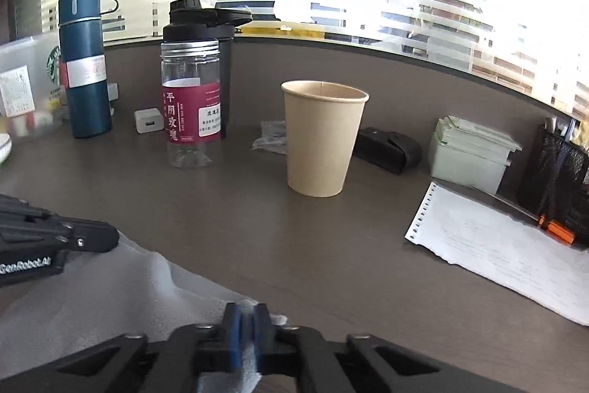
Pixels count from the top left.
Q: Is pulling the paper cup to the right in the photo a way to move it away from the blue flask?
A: yes
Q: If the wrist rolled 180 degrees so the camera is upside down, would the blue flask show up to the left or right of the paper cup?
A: right
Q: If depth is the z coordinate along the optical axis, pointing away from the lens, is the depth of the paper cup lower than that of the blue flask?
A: yes
